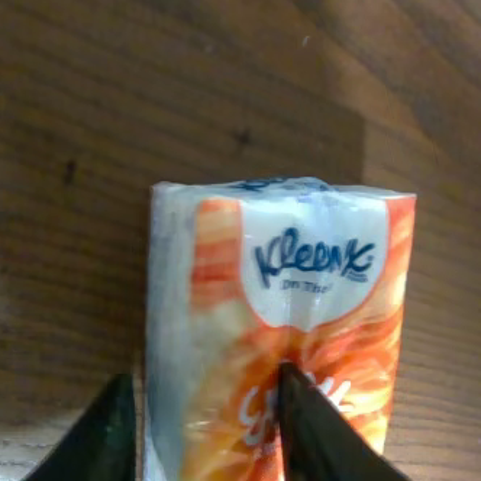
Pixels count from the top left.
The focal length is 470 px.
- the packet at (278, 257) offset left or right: Right by 15 mm.
